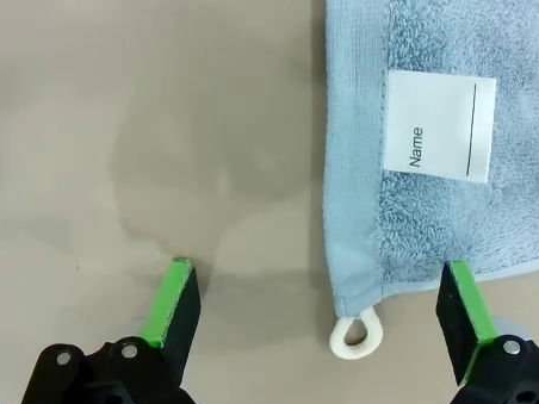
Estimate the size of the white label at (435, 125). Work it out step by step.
Physical size ~ 3.2 cm
Opposite edges: (386, 121), (492, 130)
Apparent size = sqrt((492 - 386)**2 + (130 - 121)**2) = 106 px
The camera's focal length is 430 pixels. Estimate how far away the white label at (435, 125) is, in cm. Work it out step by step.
Depth = focal length * physical size / apparent size = 430 * 3.2 / 106 = 13.0 cm
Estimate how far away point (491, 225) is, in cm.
15.2
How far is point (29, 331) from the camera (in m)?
0.146
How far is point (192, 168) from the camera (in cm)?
12.8
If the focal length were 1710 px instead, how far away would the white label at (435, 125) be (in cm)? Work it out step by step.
Depth = focal length * physical size / apparent size = 1710 * 3.2 / 106 = 51.6 cm
